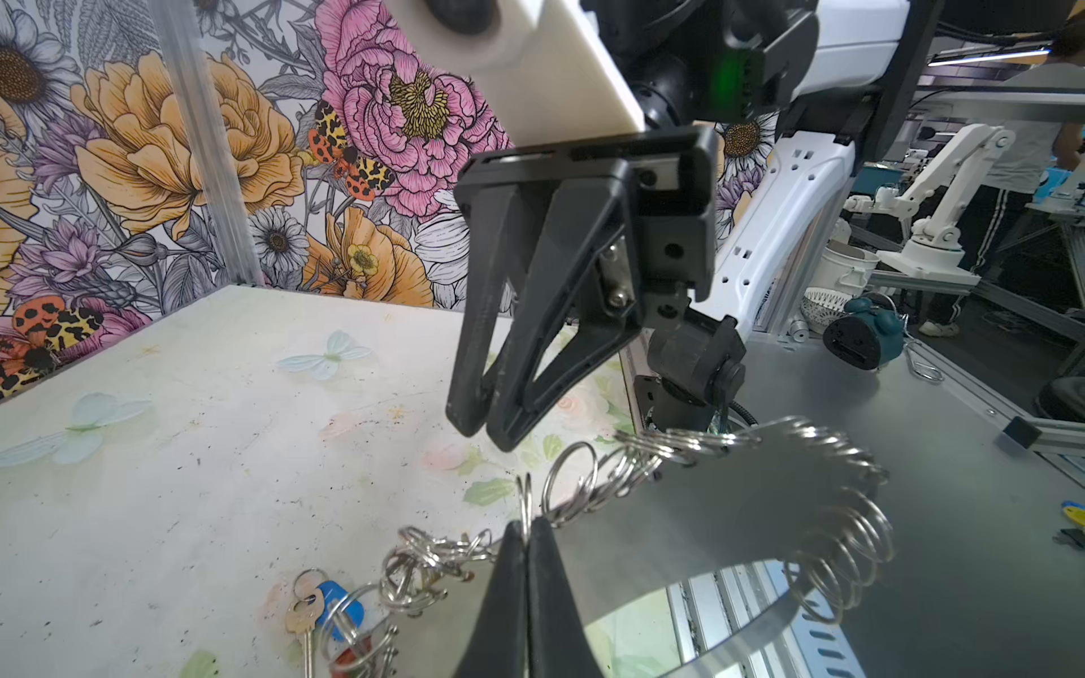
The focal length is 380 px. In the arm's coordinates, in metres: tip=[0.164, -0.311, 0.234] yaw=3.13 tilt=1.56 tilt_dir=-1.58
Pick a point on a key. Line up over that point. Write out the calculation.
Key: pixel (303, 613)
Spot straight below the gripper: below the picture
Error right in the picture ≈ -0.149 m
Error up in the picture ≈ 0.097 m
Picture right, in the arm's axes = (cos(yaw), sin(yaw)) = (cos(3.13), sin(3.13)) = (-1.000, 0.012)
Picture up, in the arm's axes = (-sin(yaw), cos(yaw)) = (-0.012, -1.000)
Move = error right × picture right + error up × picture up = -0.149 × (-1.000, 0.012) + 0.097 × (-0.012, -1.000) = (0.148, -0.099) m
Goal = tip + move = (0.164, -0.311) + (0.148, -0.099) = (0.312, -0.410) m
Length of the move = √(0.148² + (-0.099)²) = 0.178 m
Lined up already (within 0.02 m)? 0.178 ≥ 0.02, so no
